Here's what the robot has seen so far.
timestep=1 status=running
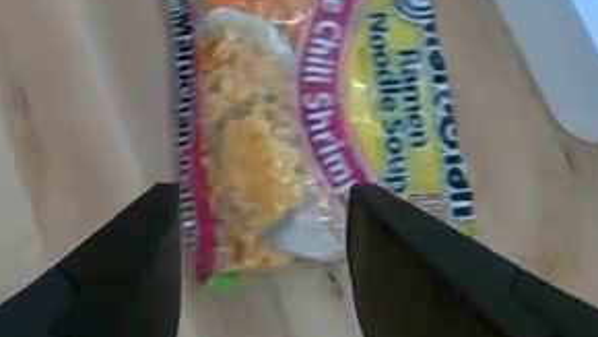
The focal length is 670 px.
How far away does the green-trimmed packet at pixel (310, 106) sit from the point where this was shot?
~0.251 meters.

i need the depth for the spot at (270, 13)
~0.253 meters.

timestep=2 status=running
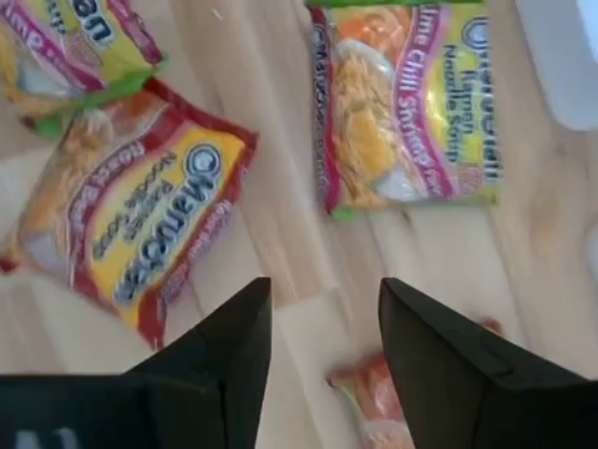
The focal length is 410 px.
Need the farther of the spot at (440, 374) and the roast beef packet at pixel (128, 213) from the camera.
The roast beef packet at pixel (128, 213).

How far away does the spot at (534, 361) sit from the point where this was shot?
~0.063 meters.

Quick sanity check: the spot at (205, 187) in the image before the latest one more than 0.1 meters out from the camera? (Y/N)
Y.

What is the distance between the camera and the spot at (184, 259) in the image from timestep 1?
~0.263 meters.

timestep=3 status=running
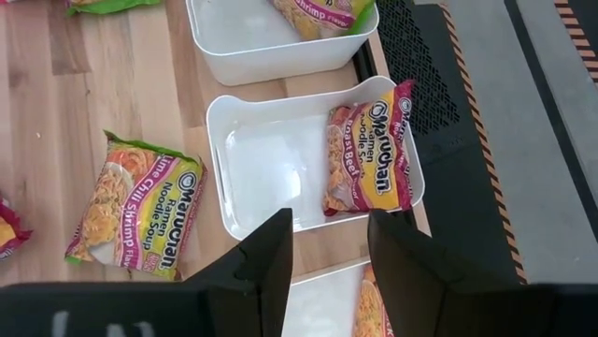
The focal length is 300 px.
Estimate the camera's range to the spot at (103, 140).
~0.336 meters.

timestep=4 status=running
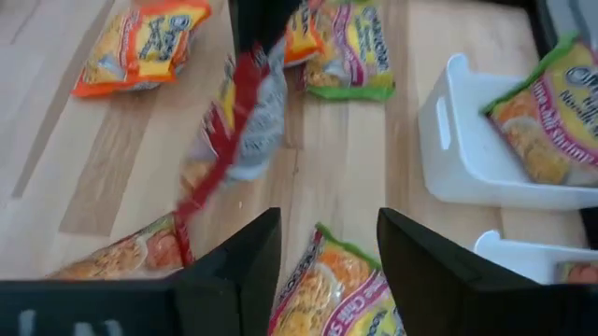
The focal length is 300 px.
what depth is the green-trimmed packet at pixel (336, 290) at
~0.255 meters.

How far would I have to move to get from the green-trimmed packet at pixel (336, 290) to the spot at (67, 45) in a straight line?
~0.403 meters.

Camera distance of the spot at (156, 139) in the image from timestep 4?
~0.319 meters.

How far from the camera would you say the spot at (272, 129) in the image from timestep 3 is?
~0.364 meters.

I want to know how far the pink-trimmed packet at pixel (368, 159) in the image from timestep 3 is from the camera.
~0.290 meters.

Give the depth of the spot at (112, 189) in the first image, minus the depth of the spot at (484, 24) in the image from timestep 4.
-0.183 meters.

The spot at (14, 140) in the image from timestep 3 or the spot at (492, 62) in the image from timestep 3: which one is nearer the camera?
The spot at (14, 140) in the image from timestep 3.

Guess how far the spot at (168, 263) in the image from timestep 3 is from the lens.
~0.294 meters.

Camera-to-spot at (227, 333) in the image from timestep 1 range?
~0.265 meters.

